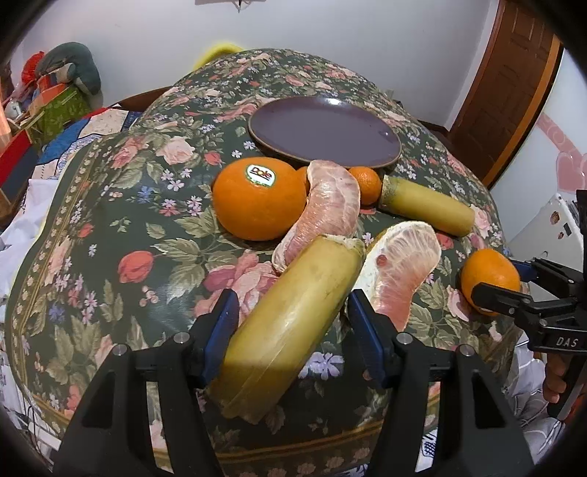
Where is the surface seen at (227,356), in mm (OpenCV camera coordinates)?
(-28, 51, 84)

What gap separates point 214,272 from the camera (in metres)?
0.135

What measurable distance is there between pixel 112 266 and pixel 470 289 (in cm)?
26.6

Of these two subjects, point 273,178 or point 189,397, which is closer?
point 189,397

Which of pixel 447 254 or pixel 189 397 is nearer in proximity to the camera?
pixel 189 397

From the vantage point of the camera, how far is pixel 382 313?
0.125m

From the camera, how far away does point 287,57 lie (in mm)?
481

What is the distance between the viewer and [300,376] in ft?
0.346

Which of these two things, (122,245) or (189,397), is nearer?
(189,397)

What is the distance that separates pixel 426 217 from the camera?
0.608ft

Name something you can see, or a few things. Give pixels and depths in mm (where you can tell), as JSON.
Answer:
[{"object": "purple plate", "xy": [322, 131], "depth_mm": 271}, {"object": "small mandarin", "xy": [367, 183], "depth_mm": 182}, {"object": "wooden door", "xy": [510, 84]}, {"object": "stuffed toy", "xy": [70, 69]}]

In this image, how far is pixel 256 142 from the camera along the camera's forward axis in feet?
0.759

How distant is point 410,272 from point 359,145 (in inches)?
7.24

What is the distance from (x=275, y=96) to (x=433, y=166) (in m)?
0.292

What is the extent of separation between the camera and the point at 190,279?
127 millimetres

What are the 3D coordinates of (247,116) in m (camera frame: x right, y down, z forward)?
(-0.061, -0.160, 0.266)

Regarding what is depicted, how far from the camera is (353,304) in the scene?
10.3cm

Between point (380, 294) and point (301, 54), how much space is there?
0.701m
